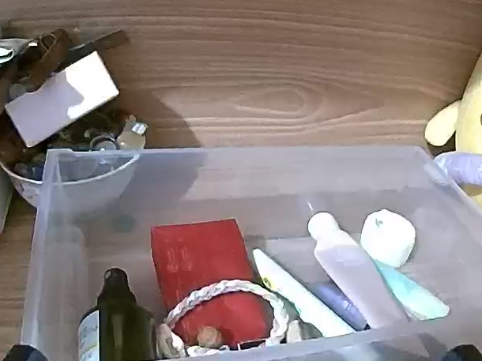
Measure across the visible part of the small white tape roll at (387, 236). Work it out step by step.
True size ≈ 3.9 cm
Edge pixels: (363, 225), (412, 250)
Apparent size = sqrt((412 - 363)^2 + (250 - 225)^2) = 55 px
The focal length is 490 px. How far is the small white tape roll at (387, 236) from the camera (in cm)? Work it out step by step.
Depth = focal length * true size / apparent size = 490 * 3.9 / 55 = 34.7 cm
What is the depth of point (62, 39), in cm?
29.0
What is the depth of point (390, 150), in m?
0.33
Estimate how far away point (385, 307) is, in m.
0.26
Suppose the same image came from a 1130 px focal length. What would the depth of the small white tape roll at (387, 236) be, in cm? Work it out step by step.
Depth = focal length * true size / apparent size = 1130 * 3.9 / 55 = 80.1 cm
